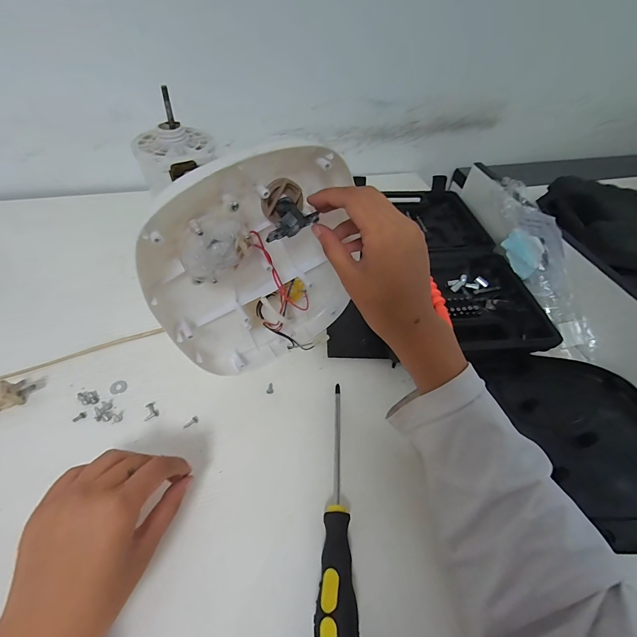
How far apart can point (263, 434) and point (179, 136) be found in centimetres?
38.8

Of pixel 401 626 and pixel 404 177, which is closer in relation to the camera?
pixel 401 626

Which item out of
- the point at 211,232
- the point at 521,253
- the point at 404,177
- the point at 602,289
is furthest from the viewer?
the point at 404,177

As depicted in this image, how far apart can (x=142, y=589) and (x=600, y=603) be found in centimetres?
30.9

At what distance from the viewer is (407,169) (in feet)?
2.272

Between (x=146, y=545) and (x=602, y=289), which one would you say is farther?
(x=602, y=289)

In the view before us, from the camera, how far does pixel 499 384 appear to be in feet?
1.233

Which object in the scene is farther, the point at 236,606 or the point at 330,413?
the point at 330,413

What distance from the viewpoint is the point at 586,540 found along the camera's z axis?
0.215 meters

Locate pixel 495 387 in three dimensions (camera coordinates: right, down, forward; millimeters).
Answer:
(201, 79, 374)

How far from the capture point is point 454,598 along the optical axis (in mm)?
252

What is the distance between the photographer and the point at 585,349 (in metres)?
0.401

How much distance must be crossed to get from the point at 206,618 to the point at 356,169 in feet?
2.397

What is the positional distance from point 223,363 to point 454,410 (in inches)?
9.04

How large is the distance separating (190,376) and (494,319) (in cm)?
35.9

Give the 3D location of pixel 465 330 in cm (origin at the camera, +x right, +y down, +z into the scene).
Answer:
(17.3, 1.4, 38.8)

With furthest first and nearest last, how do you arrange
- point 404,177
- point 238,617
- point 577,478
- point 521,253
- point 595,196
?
point 404,177
point 595,196
point 521,253
point 577,478
point 238,617

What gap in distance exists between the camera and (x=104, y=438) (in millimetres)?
314

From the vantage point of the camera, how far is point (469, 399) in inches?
9.32

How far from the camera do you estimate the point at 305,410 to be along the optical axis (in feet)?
1.127

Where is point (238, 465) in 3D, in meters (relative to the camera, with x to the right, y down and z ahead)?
(-0.074, 0.137, 0.307)

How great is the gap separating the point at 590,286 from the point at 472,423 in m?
0.293

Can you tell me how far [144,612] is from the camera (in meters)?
0.243
